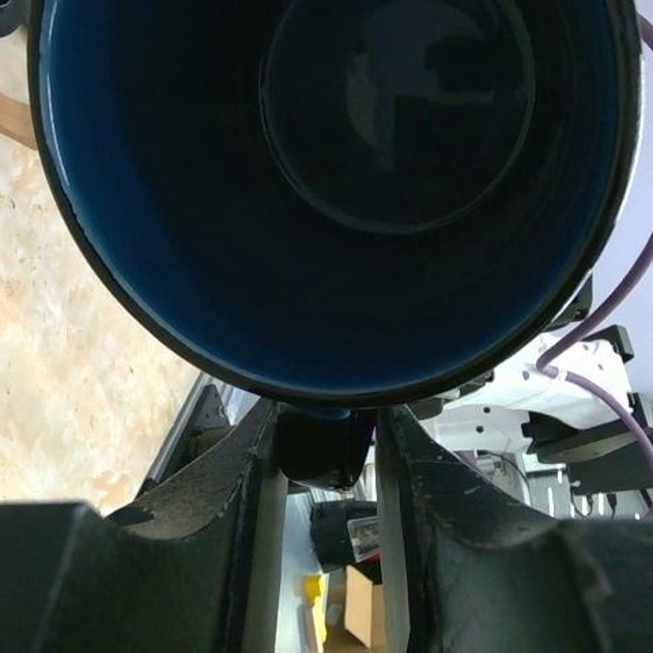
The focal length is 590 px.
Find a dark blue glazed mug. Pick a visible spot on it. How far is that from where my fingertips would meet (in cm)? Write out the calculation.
Where the fingertips would meet: at (330, 403), depth ≈ 14.9 cm
Dark blue glazed mug: at (339, 166), depth ≈ 14.6 cm
Forward = object depth - fingertip depth = 14.6 - 14.9 = -0.3 cm
Right of the fingertips ≈ 0.2 cm
Down from the fingertips ≈ -5.9 cm
Total distance = sqrt(forward^2 + right^2 + down^2) = sqrt((-0.3)^2 + 0.2^2 + (-5.9)^2) = 5.9 cm
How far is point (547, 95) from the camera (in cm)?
11.5
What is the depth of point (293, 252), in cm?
14.5
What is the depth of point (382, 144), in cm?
14.0
